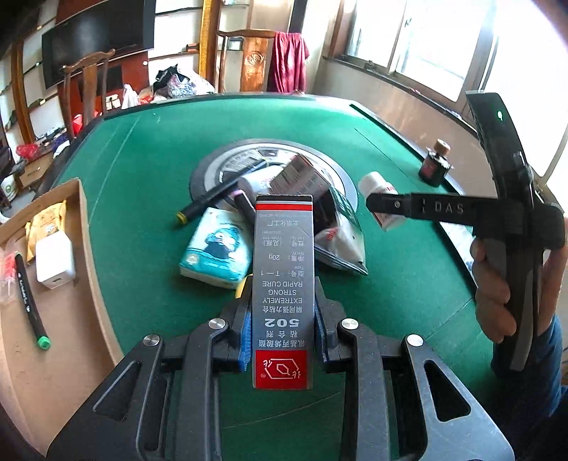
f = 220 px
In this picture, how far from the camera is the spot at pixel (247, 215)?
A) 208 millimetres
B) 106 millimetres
A) 208 millimetres
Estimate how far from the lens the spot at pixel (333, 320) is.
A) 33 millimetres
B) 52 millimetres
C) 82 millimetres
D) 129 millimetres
C) 82 millimetres
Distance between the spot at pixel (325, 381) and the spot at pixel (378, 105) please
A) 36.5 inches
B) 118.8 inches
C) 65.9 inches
C) 65.9 inches
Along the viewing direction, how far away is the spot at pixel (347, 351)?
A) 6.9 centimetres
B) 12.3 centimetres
A) 6.9 centimetres
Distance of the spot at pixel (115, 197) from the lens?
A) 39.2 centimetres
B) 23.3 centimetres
B) 23.3 centimetres
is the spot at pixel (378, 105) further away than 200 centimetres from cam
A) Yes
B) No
B) No
